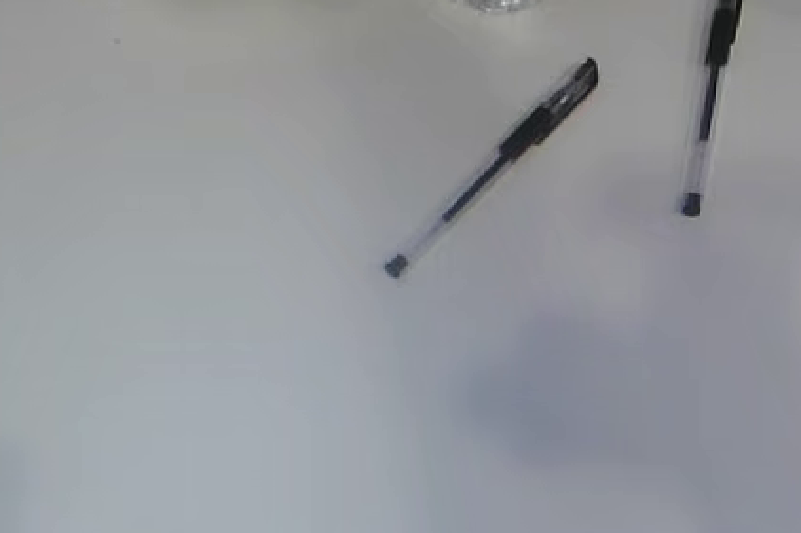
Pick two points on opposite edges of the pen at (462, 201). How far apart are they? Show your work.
True size ≈ 14.8 cm
Edges: (390, 274), (597, 67)
Apparent size = √((597 − 390)² + (274 − 67)²) = 293 px
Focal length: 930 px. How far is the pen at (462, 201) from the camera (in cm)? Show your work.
Distance = focal length × true size ÷ apparent size = 930 × 14.8 ÷ 293 = 47.0 cm
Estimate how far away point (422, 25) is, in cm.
46.9
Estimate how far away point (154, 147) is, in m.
0.44
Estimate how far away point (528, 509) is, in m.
0.41
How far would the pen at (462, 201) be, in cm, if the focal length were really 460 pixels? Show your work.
Distance = focal length × true size ÷ apparent size = 460 × 14.8 ÷ 293 = 23.2 cm
